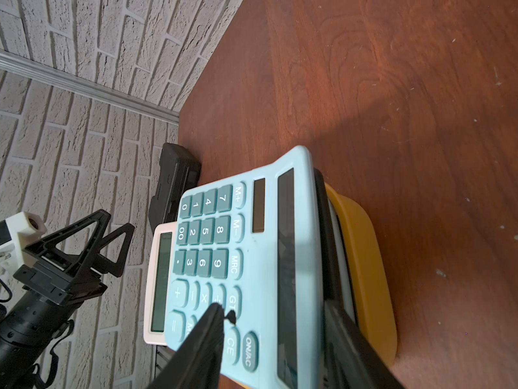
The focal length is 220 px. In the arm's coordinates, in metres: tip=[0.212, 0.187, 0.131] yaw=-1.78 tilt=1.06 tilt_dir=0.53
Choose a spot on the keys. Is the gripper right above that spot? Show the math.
Keys: pixel (219, 295)
Where the gripper would land: (355, 296)
Offset right in the picture ≈ -0.049 m
Offset up in the picture ≈ 0.001 m
Picture right, in the arm's axes = (cos(yaw), sin(yaw)) = (cos(-1.78), sin(-1.78)) = (-0.208, -0.978)
Picture up, in the arm's axes = (-sin(yaw), cos(yaw)) = (0.978, -0.208)
Move = offset right · picture right + offset up · picture up = -0.049 · (-0.208, -0.978) + 0.001 · (0.978, -0.208) = (0.011, 0.048) m
New position = tip + move = (0.212, 0.187) + (0.011, 0.048) = (0.223, 0.235) m
Length of the move = √(0.011² + 0.048²) = 0.049 m
Lined up (within 0.02 m)? 0.049 ≥ 0.02, so no
